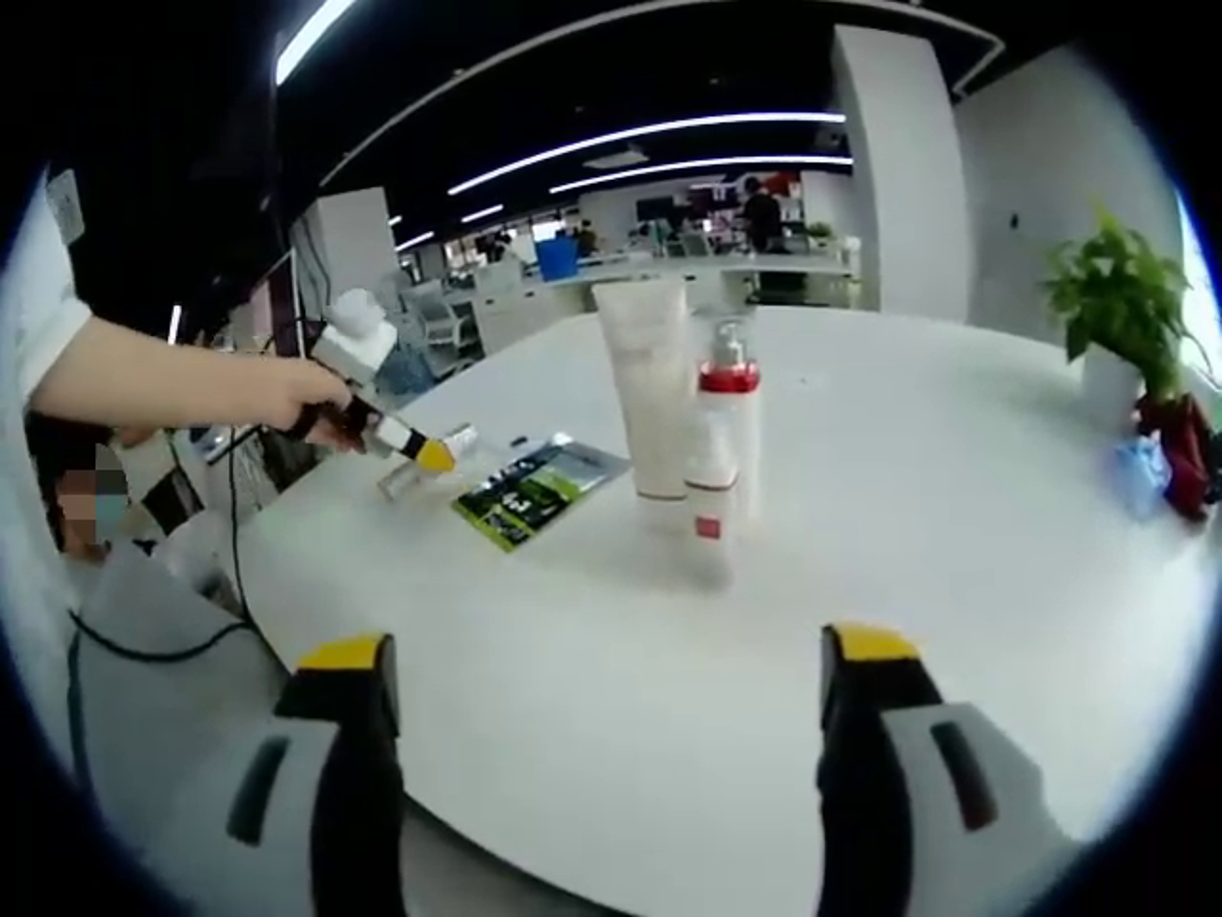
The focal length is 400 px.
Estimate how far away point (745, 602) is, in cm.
23.5
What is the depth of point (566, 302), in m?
2.78
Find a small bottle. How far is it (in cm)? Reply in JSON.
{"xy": [711, 478], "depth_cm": 21.2}
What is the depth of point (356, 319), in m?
0.28
